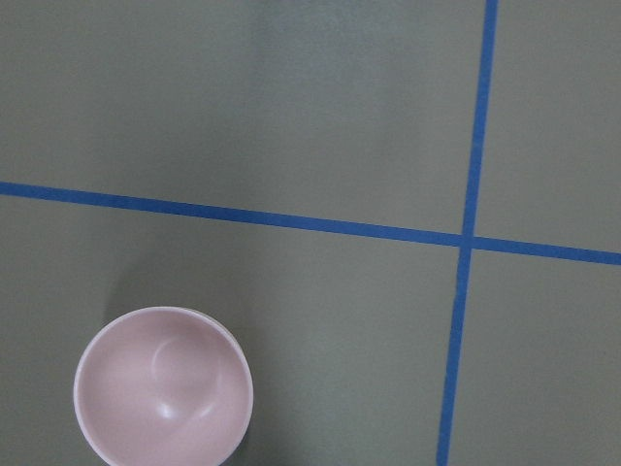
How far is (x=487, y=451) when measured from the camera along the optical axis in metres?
0.37

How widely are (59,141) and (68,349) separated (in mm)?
168

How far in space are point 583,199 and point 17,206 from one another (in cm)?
46.0

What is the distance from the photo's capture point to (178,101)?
14.10 inches

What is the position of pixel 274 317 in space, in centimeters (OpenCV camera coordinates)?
(-3.0, 7.1, 36.6)

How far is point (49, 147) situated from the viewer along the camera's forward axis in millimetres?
355

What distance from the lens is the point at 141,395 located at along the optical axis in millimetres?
350

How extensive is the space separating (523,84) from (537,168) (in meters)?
0.07

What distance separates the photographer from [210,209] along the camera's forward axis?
14.23 inches

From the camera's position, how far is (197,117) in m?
0.36

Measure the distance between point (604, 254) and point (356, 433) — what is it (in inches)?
10.01

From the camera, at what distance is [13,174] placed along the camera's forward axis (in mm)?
355

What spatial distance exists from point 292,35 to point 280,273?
7.56 inches

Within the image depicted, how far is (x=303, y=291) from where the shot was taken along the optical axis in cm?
36.6

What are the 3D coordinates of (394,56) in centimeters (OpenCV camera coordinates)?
(6.8, -14.2, 36.3)

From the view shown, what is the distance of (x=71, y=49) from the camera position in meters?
0.35

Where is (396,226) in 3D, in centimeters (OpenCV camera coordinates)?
(7.0, -0.4, 36.7)

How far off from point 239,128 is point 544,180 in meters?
0.25
